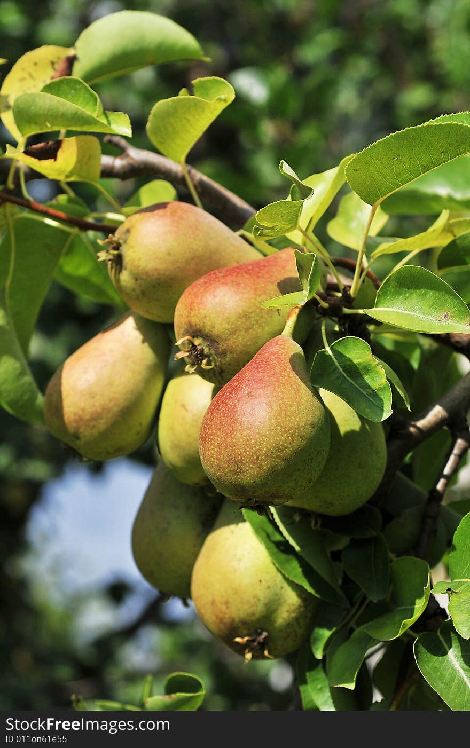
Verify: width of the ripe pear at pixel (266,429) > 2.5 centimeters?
yes
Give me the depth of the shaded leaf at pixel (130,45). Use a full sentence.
From the lens, the shaded leaf at pixel (130,45) is about 70.7 centimeters away.
